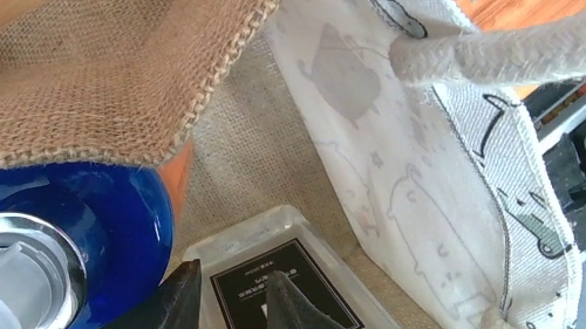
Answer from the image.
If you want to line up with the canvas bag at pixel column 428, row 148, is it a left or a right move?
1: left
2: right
2: right
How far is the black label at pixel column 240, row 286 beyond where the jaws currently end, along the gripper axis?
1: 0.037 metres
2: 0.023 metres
1: 0.037 metres
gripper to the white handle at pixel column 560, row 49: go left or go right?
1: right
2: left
1: right
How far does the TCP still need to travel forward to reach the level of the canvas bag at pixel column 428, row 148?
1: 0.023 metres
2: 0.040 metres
2: 0.040 metres
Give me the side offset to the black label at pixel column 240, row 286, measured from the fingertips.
0.004 metres to the right
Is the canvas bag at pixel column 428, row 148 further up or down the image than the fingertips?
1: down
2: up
2: up
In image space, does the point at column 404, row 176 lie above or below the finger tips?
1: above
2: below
1: above
